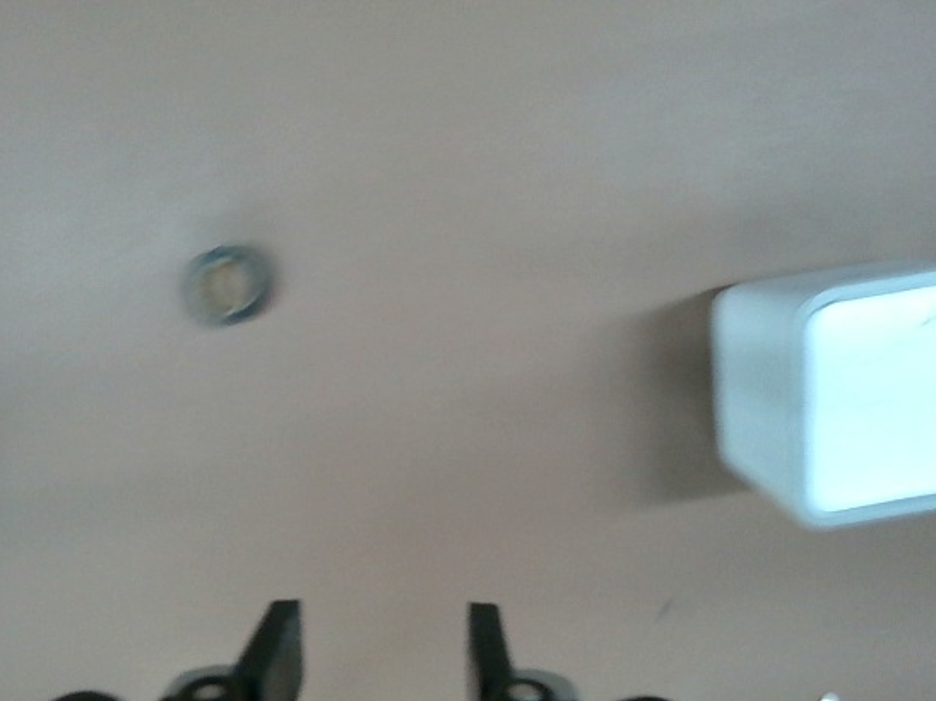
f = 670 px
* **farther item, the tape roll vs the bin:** the tape roll
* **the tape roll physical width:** 65 mm
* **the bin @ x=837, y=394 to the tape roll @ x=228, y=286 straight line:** 399 mm
